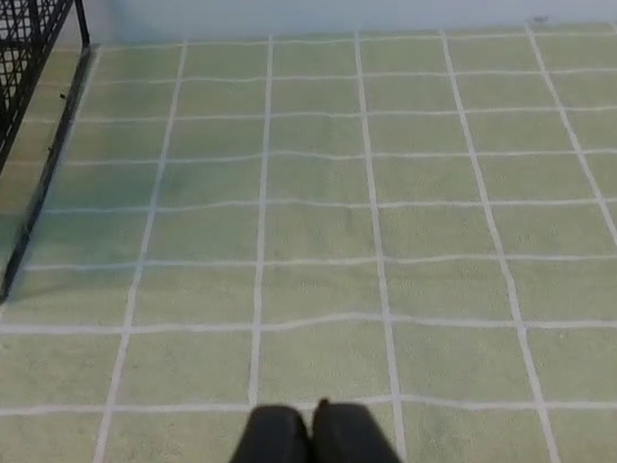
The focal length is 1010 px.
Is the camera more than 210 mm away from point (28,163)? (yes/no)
Yes
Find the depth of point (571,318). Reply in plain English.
I'd say 378 mm.
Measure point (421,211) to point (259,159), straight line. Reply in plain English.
It's about 85 mm.
